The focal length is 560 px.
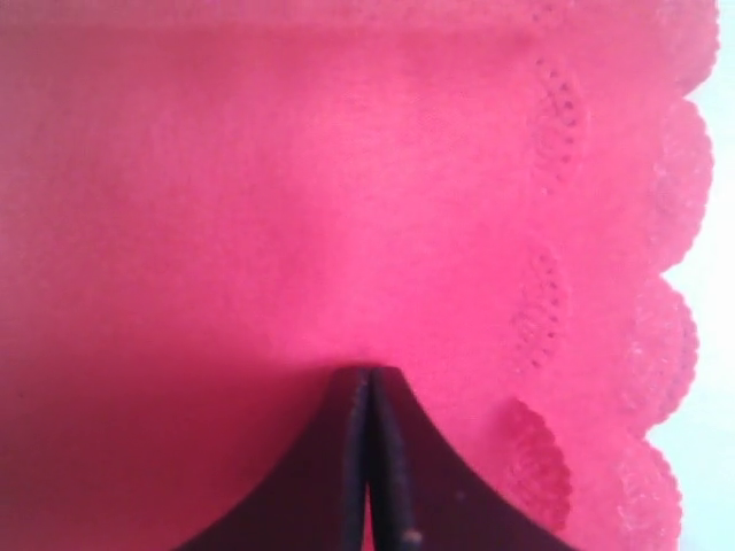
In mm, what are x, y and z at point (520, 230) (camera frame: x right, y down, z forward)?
(31, -5, 113)

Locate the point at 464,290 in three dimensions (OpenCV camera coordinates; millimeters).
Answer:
(20, 7, 114)

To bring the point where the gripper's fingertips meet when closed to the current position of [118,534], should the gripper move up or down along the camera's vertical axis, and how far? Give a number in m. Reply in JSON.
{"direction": "down", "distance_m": 0.022}

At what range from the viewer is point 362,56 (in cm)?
10.8

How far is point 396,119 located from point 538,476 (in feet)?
0.26

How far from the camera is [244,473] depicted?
115 mm

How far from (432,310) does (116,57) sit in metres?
0.08

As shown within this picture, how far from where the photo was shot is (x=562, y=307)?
115 millimetres

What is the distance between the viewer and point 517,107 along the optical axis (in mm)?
111

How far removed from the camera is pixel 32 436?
4.34 inches

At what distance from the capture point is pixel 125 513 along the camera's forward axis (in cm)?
11.4

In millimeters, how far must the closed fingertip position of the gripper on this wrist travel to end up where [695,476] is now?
70

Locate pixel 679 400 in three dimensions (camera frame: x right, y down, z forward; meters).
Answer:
(0.065, 0.030, 0.118)

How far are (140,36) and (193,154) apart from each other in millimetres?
23

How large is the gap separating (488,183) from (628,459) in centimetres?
6.4

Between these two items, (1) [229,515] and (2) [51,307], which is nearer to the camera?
(1) [229,515]

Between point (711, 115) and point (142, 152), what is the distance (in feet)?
0.36

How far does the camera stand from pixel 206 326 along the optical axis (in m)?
0.11

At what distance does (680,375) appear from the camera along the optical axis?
0.385 feet

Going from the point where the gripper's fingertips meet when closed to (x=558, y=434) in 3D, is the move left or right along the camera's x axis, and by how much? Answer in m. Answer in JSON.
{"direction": "right", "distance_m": 0.038}

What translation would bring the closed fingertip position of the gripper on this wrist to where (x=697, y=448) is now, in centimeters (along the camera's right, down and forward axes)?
(6.8, 0.7, 0.0)

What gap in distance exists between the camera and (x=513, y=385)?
0.380ft

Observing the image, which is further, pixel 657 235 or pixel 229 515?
pixel 657 235
